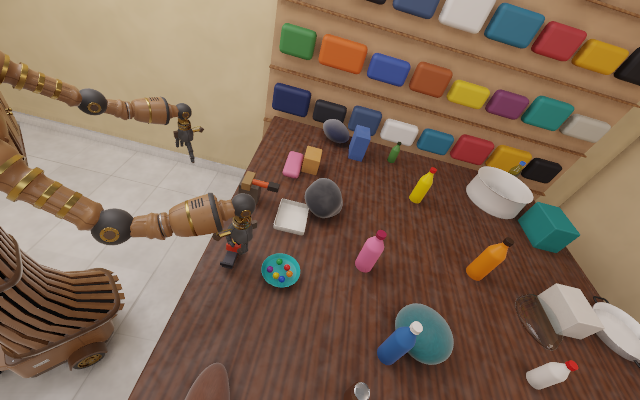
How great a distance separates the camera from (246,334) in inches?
36.14

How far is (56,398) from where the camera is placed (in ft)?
4.343

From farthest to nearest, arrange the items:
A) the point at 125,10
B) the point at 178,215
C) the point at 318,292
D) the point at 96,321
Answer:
the point at 125,10
the point at 96,321
the point at 318,292
the point at 178,215

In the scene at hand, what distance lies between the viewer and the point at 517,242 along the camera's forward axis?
1599 mm

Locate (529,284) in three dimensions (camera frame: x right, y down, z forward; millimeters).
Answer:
(1025, 413, 1382)

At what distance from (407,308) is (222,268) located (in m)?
0.709

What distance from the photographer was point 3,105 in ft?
2.588

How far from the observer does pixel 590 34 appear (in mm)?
1634

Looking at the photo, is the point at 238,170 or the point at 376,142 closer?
the point at 376,142

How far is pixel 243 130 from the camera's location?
2391 mm

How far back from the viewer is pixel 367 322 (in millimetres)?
1045

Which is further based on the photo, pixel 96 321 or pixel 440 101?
pixel 440 101

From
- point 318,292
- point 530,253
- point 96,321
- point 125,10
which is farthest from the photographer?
point 125,10

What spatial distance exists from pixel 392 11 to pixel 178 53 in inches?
58.68

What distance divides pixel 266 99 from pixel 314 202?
4.116 ft

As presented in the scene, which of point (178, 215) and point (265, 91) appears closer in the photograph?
point (178, 215)

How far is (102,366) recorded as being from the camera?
144.7 cm

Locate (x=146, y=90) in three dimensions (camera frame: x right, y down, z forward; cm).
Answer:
(-137.9, -87.0, 224.5)

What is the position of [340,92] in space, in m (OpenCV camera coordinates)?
(0.146, -0.765, 2.010)

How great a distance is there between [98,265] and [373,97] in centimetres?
214.1

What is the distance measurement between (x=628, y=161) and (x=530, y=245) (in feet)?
4.311

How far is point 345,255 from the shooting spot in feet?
4.085

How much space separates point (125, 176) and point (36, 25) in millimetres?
1169
